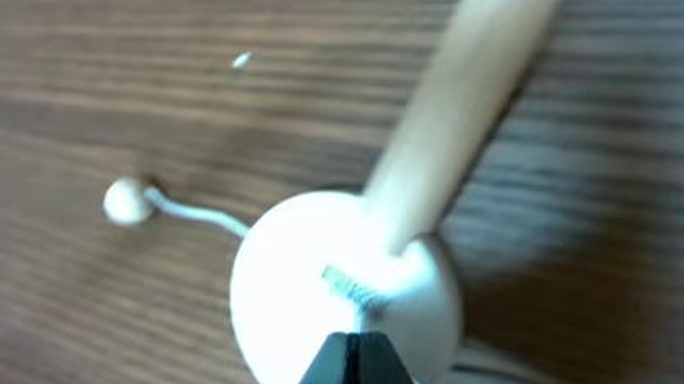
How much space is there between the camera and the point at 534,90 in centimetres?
10.0

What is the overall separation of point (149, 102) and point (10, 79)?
5.8 cm

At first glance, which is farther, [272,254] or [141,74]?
[141,74]

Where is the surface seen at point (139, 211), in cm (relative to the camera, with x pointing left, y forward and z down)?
(5.1, 13.5, 0.5)

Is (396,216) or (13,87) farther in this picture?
(13,87)

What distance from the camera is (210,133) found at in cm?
13.2

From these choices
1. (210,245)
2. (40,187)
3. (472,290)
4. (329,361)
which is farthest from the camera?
(40,187)

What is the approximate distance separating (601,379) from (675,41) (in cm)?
6.2

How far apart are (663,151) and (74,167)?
0.483ft

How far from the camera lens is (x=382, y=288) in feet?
0.34

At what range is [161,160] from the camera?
0.457 ft

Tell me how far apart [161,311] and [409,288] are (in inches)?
2.92

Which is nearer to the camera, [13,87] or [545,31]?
[545,31]

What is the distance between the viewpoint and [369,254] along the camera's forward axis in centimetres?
10.2

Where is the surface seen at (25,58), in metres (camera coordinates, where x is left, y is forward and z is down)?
(0.096, 0.160, -0.041)

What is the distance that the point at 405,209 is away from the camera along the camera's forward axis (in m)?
0.10

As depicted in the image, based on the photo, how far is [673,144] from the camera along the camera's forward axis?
9.1 cm

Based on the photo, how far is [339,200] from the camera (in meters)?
0.11

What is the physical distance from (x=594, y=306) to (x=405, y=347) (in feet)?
0.12

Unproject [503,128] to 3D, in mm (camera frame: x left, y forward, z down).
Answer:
(-32, 103, -13)

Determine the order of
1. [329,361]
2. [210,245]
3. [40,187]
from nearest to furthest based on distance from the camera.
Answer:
1. [329,361]
2. [210,245]
3. [40,187]

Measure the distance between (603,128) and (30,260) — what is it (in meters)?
0.16

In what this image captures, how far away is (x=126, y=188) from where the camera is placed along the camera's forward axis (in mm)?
135
